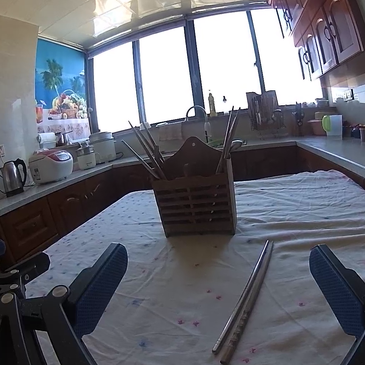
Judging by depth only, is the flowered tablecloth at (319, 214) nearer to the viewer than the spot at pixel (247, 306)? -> No.
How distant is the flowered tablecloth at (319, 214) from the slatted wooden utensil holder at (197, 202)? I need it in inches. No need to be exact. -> The distance is about 10 in.
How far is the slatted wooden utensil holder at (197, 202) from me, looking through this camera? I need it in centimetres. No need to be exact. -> Its depth is about 40 cm.
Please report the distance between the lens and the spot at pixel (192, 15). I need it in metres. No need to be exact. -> The depth is 1.91 m.
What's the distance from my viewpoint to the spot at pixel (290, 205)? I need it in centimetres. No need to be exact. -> Roughly 46 cm.
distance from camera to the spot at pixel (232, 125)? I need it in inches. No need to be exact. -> That's 15 in.
